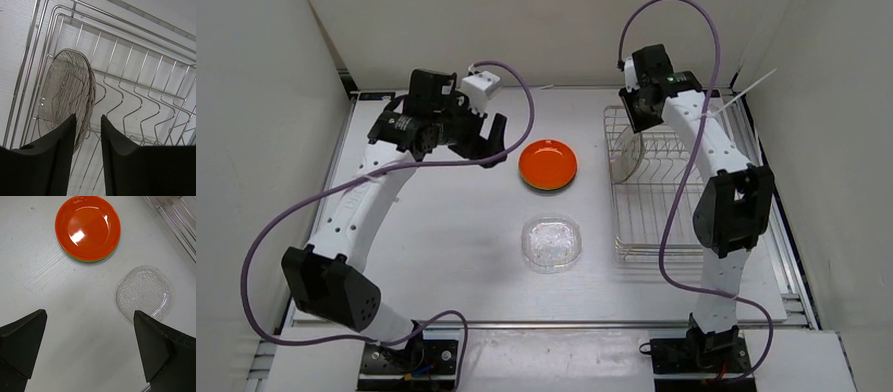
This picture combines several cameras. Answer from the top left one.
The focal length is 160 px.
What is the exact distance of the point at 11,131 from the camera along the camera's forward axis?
29.5 cm

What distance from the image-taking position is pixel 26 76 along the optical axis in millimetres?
273

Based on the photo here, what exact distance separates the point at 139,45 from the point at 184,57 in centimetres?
10.1

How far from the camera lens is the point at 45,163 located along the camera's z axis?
2.16 inches

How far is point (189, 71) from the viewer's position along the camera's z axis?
33.5 cm

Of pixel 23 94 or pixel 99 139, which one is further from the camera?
pixel 99 139

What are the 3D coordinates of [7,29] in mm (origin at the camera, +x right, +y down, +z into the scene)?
(-143, -107, 247)

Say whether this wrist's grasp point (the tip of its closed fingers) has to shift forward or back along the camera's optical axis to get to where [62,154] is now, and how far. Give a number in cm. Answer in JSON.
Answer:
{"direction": "back", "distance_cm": 6.5}

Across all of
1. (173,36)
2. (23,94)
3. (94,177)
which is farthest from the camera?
(94,177)

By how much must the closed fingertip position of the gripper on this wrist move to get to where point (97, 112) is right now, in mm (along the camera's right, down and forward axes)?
(9, 9, 169)

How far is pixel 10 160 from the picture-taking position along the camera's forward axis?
0.125 ft

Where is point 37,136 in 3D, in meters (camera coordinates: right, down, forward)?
(-0.119, 0.075, 0.308)

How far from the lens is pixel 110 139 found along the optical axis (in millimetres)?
88

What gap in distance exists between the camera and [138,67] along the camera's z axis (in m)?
0.31

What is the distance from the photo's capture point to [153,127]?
35.7 cm

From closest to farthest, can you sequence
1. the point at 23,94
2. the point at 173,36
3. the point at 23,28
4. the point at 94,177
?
the point at 23,28 < the point at 23,94 < the point at 173,36 < the point at 94,177

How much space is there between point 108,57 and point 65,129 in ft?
0.70

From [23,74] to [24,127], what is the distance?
9.8cm

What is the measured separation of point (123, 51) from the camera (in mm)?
294

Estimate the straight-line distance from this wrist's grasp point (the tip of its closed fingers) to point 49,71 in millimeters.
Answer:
148

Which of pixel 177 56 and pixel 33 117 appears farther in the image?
pixel 177 56

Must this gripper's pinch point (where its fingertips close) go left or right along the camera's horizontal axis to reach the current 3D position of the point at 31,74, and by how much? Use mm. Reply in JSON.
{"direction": "left", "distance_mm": 106}

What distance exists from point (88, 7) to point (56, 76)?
0.12 meters

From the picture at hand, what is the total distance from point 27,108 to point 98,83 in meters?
0.14

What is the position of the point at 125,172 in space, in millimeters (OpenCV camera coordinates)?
(8, 21, 46)

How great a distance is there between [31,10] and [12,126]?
0.20 metres

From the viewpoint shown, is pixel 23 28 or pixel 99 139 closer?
pixel 23 28
